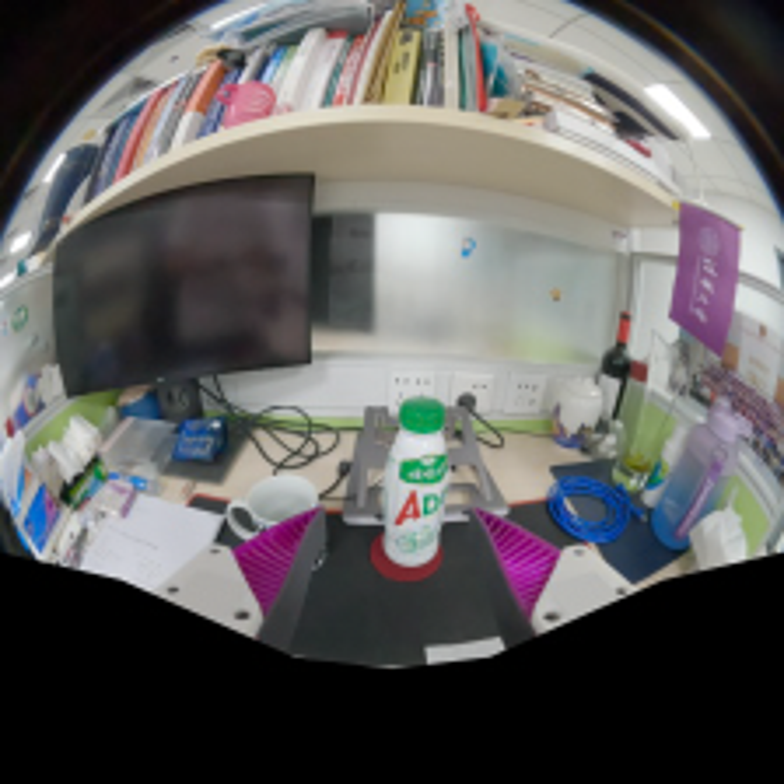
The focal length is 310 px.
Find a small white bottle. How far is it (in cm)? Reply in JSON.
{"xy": [418, 491], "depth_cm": 26.4}
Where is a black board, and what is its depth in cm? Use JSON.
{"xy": [404, 614], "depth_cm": 26.1}
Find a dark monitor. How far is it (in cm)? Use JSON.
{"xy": [194, 281], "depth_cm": 38.0}
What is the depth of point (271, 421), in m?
0.60
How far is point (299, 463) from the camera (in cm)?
50.1
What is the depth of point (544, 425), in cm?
62.1
